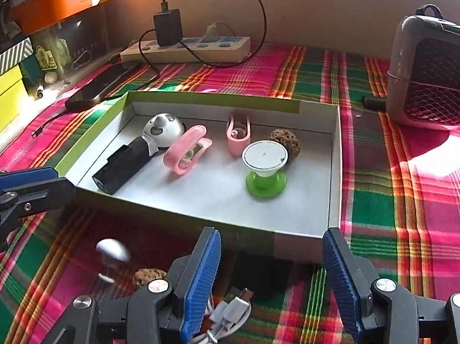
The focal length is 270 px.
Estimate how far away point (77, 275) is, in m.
0.152
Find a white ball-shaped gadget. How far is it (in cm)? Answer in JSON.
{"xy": [163, 130], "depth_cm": 24.7}
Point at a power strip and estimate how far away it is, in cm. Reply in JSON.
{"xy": [233, 48], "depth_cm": 40.6}
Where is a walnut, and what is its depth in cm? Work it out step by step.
Location: (286, 138)
Opposite edges: (275, 129), (298, 154)
Apparent size = sqrt((298 - 275)**2 + (154 - 129)**2) = 34 px
Real size ~ 2.9 cm
Distance from the camera = focal length * real size / apparent size = 270 * 2.9 / 34 = 23.0 cm
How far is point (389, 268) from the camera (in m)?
0.164
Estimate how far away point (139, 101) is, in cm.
28.3
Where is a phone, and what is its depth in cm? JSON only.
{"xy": [98, 89], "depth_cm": 34.5}
